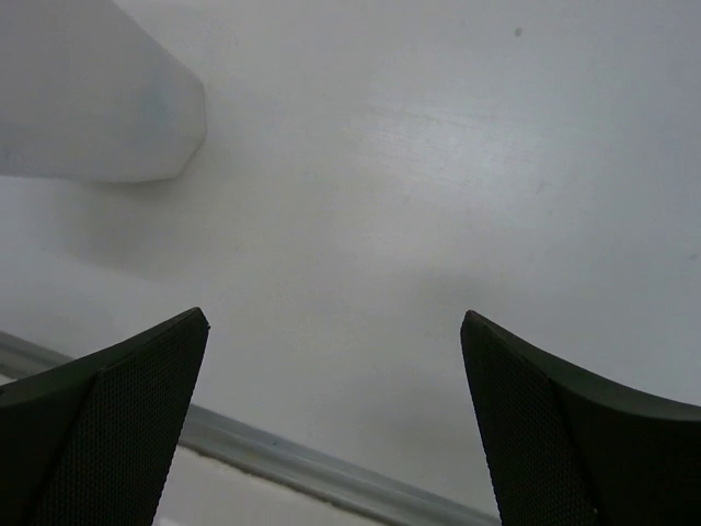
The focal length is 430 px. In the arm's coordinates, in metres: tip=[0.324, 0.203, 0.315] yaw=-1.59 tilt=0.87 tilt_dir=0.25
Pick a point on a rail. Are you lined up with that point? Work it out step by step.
Rail: at (308, 466)
Going straight down, the gripper lands at: (434, 268)
Offset right in the image ≈ -0.137 m
Offset up in the image ≈ -0.232 m
Image right, in the arm's axes = (cos(yaw), sin(yaw)) = (cos(-1.59), sin(-1.59)) = (-0.019, -1.000)
Image up, in the arm's axes = (-sin(yaw), cos(yaw)) = (1.000, -0.019)
Move = offset right * image right + offset up * image up = -0.137 * (-0.019, -1.000) + (-0.232) * (1.000, -0.019) = (-0.229, 0.141) m
Target = tip + move = (0.324, 0.203) + (-0.229, 0.141) = (0.095, 0.344) m
Distance to move = sqrt((-0.229)^2 + 0.141^2) = 0.269 m
Lined up (within 0.02 m)? 0.269 >= 0.02, so no
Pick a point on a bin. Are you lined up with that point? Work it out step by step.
Bin: at (89, 99)
Going straight down, the gripper lands at: (434, 268)
Offset right in the image ≈ -0.259 m
Offset up in the image ≈ 0.140 m
Image right, in the arm's axes = (cos(yaw), sin(yaw)) = (cos(-1.59), sin(-1.59)) = (-0.019, -1.000)
Image up, in the arm's axes = (-sin(yaw), cos(yaw)) = (1.000, -0.019)
Move = offset right * image right + offset up * image up = -0.259 * (-0.019, -1.000) + 0.140 * (1.000, -0.019) = (0.145, 0.256) m
Target = tip + move = (0.324, 0.203) + (0.145, 0.256) = (0.469, 0.459) m
Distance to move = sqrt(0.145^2 + 0.256^2) = 0.294 m
Lined up (within 0.02 m)? 0.294 >= 0.02, so no
